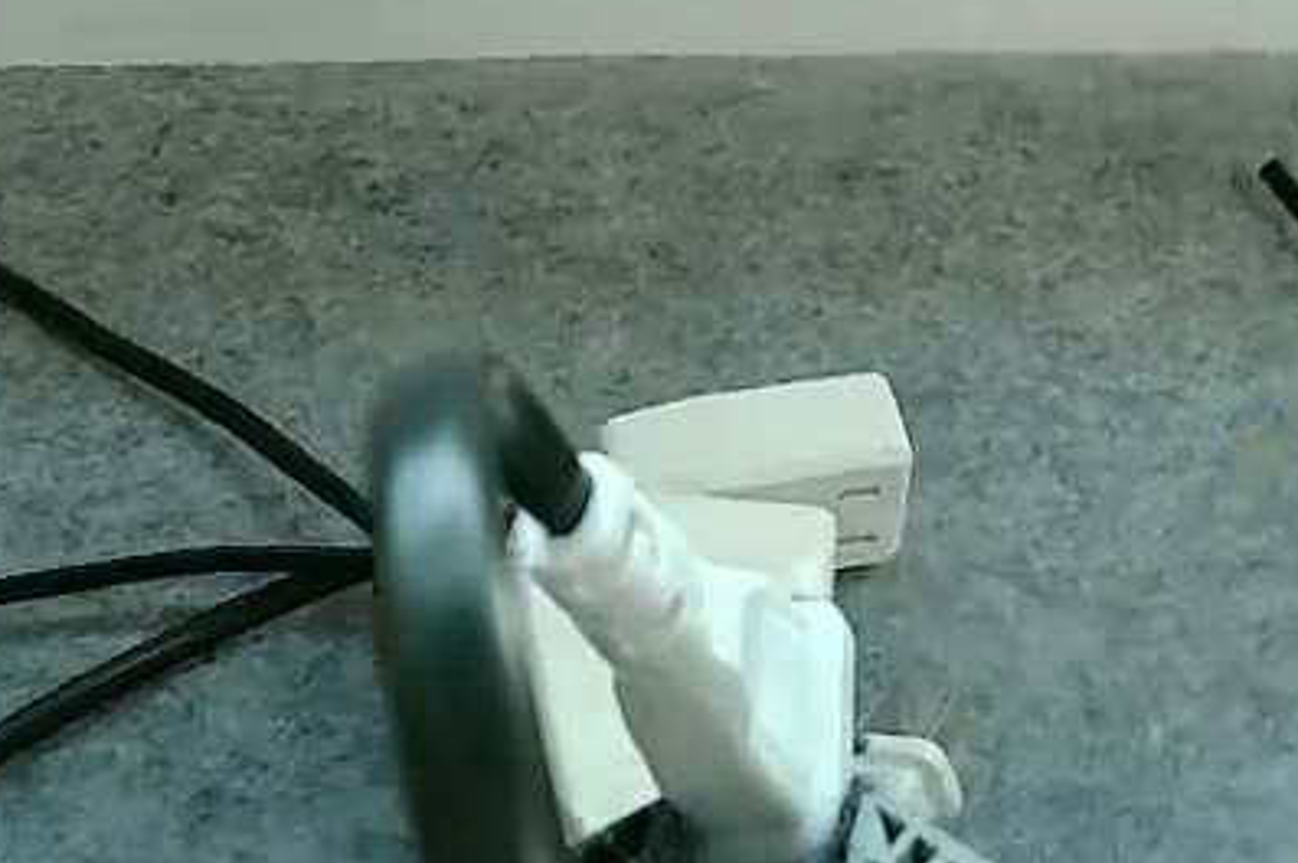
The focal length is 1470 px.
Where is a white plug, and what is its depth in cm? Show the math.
Location: (802, 442)
Edge pixels: (669, 493), (909, 463)
Apparent size = √((909 - 669)² + (493 - 463)²) = 242 px
Actual size ≈ 3.9 cm
Distance = focal length × actual size / apparent size = 1470 × 3.9 / 242 = 23.7 cm
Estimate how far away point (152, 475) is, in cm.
25.4
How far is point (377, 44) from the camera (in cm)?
34.8
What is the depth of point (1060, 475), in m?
0.272
